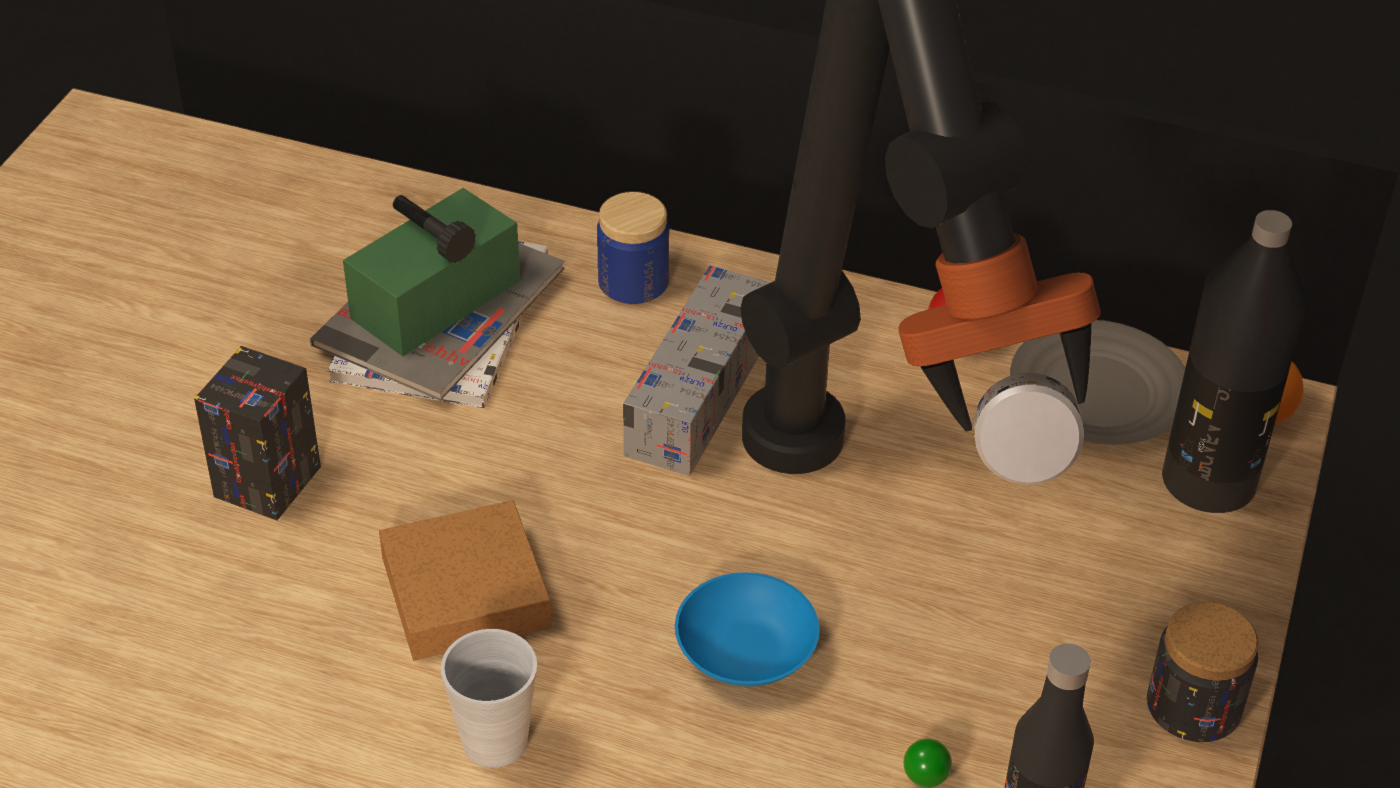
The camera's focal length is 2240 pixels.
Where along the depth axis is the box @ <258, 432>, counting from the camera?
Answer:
1.96 metres
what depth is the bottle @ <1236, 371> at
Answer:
1.94 metres
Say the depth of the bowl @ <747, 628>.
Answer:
1.95 metres
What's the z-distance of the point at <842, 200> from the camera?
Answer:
1.86 metres
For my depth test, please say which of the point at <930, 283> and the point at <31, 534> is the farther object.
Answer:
the point at <930, 283>
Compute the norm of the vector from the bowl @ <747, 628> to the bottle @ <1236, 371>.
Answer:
0.48 metres
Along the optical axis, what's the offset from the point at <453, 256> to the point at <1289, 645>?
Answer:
0.89 metres
